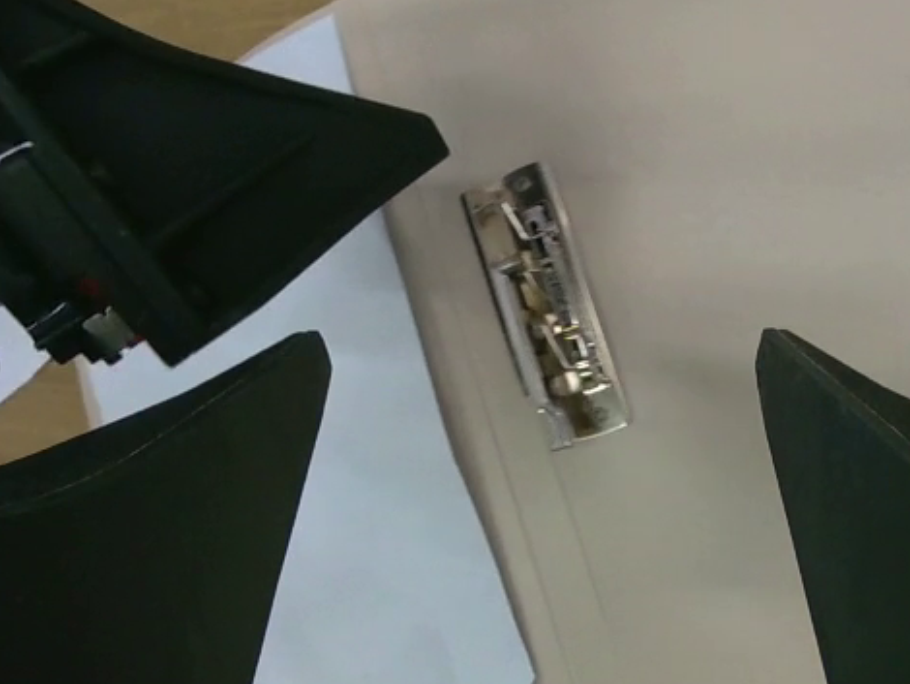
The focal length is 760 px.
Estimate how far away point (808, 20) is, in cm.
23.7
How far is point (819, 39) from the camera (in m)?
0.24
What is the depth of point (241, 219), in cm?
16.6
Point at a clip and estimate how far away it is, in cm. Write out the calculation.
Location: (546, 307)
Opposite edges: (503, 177), (589, 439)
Span in the image = sqrt((589 - 503)^2 + (439 - 177)^2) = 276 px
Actual span: about 9.9 cm
Depth = focal length * actual span / span in the image = 760 * 9.9 / 276 = 27.3 cm
